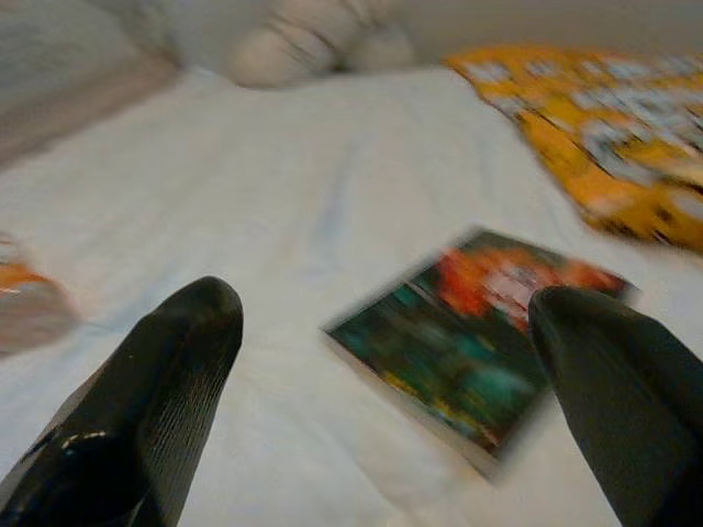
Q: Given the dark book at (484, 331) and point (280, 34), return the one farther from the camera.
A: Point (280, 34)
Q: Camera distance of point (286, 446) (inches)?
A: Roughly 10.0 inches
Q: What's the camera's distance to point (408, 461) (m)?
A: Roughly 0.245 meters
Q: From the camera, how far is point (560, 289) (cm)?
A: Roughly 9.5 centimeters
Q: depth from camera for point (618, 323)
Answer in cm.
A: Roughly 7.5 centimeters
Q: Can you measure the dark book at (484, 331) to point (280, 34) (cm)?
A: Roughly 92.8 centimeters
